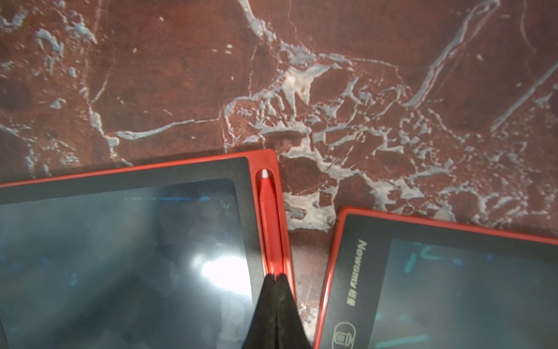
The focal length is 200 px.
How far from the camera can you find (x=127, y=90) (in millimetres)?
108

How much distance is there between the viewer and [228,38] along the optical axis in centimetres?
10.1

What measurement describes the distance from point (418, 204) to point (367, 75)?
6.9 cm

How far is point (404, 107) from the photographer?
9.9 centimetres

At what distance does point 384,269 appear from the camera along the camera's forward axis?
107 millimetres

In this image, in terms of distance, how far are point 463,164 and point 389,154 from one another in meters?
0.04

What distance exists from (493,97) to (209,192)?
0.496 ft

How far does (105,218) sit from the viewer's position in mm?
115

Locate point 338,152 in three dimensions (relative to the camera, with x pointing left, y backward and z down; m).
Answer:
(-0.034, -0.105, -0.009)

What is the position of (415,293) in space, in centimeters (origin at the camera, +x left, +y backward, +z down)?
(-7.8, -10.8, 6.3)

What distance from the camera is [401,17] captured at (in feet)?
0.31

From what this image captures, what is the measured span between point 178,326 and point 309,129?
136mm

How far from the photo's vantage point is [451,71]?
0.10 m

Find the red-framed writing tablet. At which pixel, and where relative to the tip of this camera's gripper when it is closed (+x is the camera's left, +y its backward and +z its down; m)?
(121,256), offset (0.093, -0.023, -0.003)

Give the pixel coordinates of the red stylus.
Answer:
[269,217]

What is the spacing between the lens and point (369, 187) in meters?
0.11
